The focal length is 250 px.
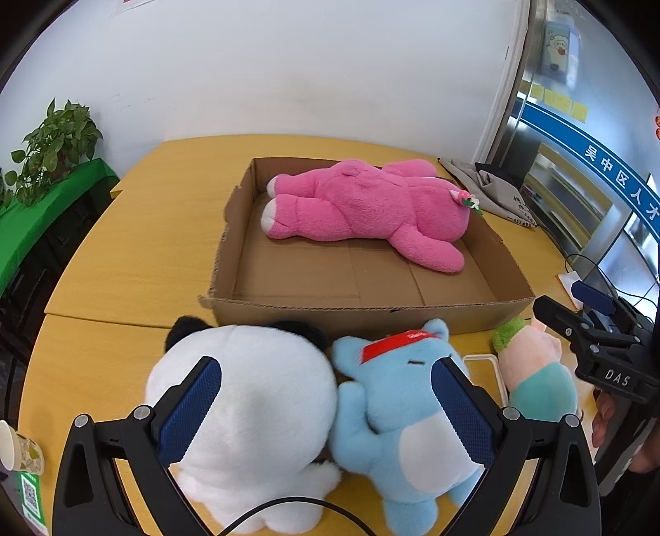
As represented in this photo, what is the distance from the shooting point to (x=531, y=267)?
1.593ft

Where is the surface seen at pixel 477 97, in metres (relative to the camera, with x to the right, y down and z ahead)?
(0.600, -0.745, 0.669)

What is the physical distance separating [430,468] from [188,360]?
0.20 m

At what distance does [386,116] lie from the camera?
764 mm

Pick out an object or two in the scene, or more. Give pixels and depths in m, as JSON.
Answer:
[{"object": "yellow wooden counter", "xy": [136, 264], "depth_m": 0.328}, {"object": "big pink plush bear", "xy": [363, 210], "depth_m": 0.355}, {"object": "white plush panda", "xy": [248, 412], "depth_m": 0.135}, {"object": "light-blue plush toy", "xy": [404, 416], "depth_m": 0.178}, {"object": "shallow brown cardboard box", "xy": [512, 305], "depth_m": 0.281}]

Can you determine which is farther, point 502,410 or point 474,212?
point 474,212

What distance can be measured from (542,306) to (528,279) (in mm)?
447

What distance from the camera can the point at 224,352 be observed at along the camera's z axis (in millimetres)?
156

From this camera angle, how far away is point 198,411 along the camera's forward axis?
0.264 ft

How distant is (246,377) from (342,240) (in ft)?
1.01

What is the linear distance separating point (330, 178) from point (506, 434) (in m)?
0.39

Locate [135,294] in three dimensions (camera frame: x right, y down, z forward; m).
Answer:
(-0.277, 0.014, 0.292)

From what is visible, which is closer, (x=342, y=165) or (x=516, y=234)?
(x=342, y=165)

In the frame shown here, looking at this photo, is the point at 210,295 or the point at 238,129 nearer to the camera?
the point at 210,295

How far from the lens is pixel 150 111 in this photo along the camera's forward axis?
0.60 m

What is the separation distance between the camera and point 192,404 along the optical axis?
0.251 ft

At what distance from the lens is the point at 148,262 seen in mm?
333

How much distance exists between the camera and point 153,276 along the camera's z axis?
0.32 meters
